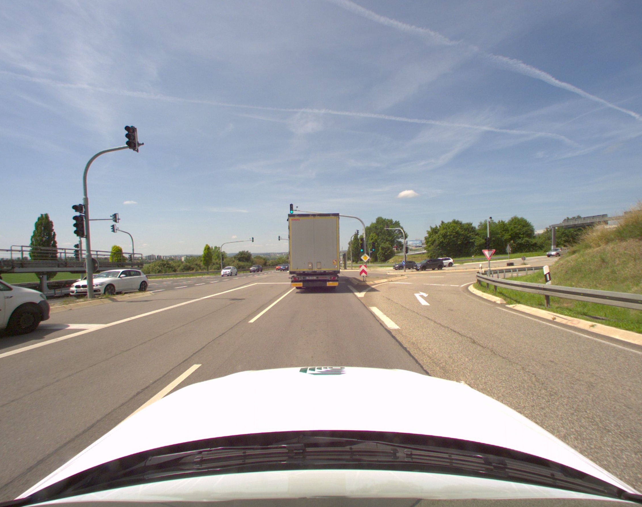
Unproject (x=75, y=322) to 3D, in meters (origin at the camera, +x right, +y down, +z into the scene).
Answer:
(-6.54, 1.82, 7.27)

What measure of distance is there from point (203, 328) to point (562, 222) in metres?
85.7

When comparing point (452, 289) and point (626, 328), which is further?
point (452, 289)

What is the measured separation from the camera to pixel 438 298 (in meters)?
11.6

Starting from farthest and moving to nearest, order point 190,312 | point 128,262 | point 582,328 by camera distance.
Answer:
point 128,262 → point 190,312 → point 582,328

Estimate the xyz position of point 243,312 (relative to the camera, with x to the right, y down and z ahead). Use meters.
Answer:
(-2.45, 1.85, 8.70)

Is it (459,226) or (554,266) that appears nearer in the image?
(554,266)

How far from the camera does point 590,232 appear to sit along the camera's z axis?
46.0ft

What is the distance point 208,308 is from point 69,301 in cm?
561

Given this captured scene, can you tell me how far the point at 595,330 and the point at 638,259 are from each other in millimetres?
6870

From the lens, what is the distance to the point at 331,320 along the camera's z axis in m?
7.36

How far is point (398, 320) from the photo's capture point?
7135mm

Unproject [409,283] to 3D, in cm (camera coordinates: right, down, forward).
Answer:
(623, 211, 1970)

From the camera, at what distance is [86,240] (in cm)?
1099

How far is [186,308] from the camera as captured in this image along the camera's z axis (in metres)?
9.57

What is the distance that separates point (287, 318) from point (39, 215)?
56.5 meters

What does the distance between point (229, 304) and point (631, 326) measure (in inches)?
427

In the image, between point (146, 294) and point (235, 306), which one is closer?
point (235, 306)

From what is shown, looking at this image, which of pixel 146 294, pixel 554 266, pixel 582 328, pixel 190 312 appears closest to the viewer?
pixel 582 328

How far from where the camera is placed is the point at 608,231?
13.4 metres

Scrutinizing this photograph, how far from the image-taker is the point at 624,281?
9216 mm

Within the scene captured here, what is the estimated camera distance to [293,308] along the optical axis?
9.39 m

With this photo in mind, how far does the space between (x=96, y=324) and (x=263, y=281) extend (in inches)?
693
